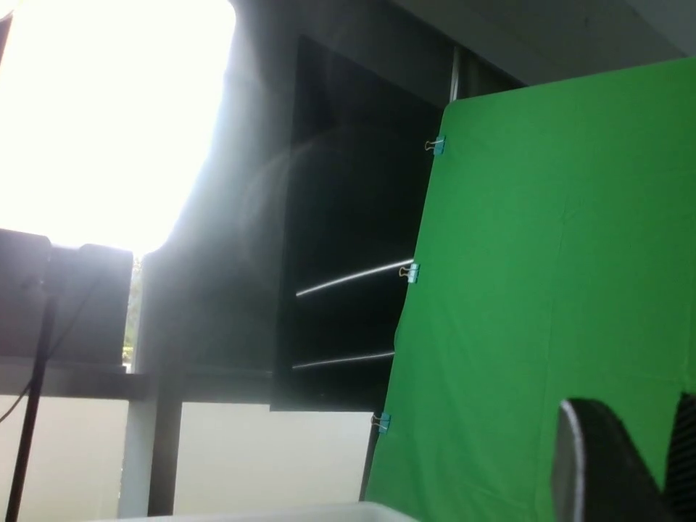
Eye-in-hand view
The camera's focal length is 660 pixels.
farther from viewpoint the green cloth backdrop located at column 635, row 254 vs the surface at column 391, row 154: surface at column 391, row 154
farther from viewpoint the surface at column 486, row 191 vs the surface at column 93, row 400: surface at column 93, row 400
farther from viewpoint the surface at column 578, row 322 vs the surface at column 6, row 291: surface at column 6, row 291
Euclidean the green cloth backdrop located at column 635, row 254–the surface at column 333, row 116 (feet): 2.4
